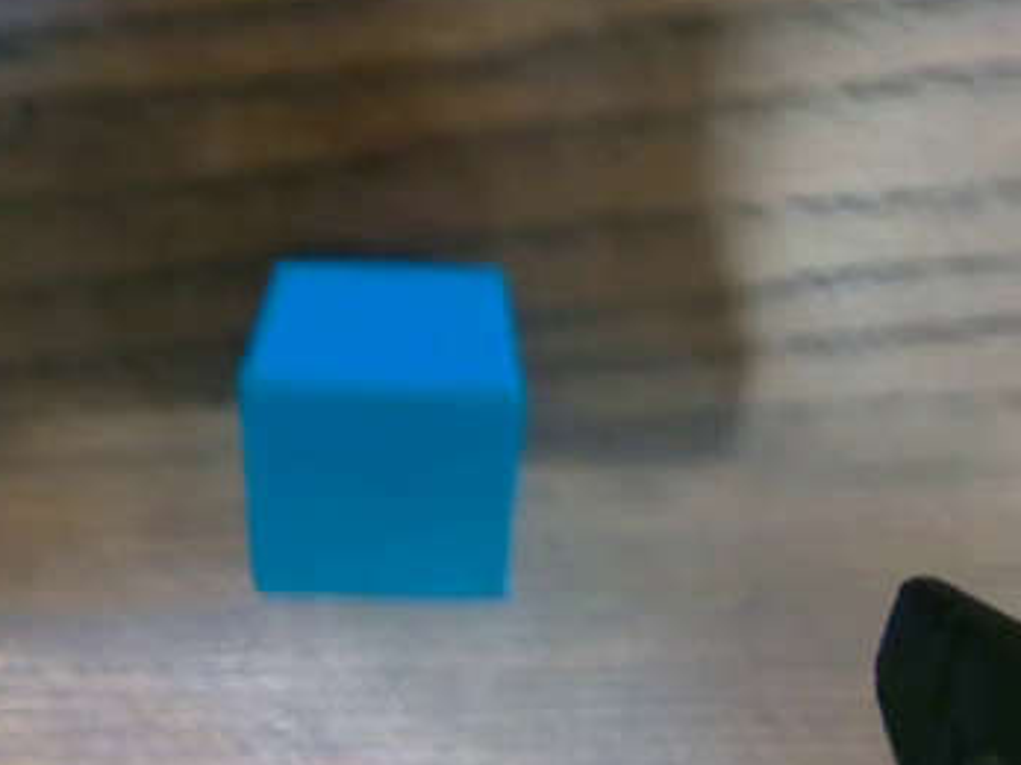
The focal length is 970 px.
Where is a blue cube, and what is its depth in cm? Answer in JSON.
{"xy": [383, 422], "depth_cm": 8.8}
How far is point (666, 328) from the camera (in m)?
0.112
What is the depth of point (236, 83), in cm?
10.0
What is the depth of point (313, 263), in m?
0.108
